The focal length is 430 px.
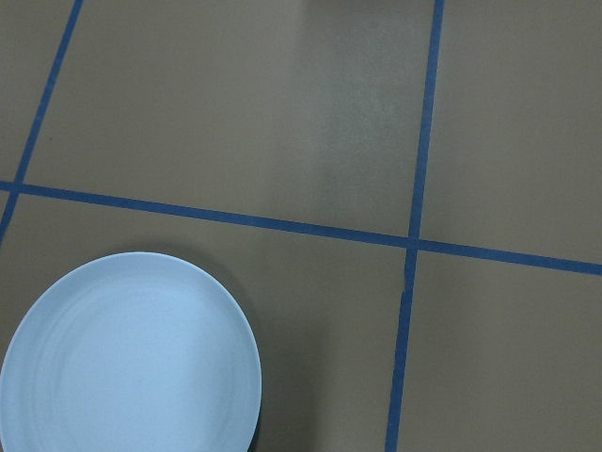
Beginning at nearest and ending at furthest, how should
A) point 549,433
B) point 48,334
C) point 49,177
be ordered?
point 549,433 → point 48,334 → point 49,177

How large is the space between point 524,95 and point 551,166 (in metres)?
0.078

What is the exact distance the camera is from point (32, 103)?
1.543 feet

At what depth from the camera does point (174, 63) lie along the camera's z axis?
47.1 centimetres

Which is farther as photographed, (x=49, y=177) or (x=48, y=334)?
(x=49, y=177)

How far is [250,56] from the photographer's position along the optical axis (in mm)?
467

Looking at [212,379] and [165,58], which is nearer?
[212,379]

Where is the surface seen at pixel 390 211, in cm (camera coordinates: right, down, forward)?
(8.5, -1.3, 41.7)

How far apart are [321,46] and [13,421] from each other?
0.460 metres

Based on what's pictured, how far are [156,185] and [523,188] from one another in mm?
359

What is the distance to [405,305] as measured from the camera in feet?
1.299

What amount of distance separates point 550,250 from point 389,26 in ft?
0.916

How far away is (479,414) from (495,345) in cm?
6.1

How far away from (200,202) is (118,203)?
85mm

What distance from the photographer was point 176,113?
0.457 m

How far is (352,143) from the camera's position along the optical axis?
0.436 m

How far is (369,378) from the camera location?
1.260 feet

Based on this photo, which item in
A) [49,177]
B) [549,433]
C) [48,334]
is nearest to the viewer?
[549,433]

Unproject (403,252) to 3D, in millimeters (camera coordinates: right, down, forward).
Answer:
(94, 26, 407)

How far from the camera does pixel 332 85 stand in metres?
0.453

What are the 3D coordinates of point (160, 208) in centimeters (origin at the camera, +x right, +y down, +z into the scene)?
(-14.1, -1.6, 43.3)

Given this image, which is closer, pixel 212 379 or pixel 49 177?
pixel 212 379

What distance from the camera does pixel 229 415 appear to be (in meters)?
0.379
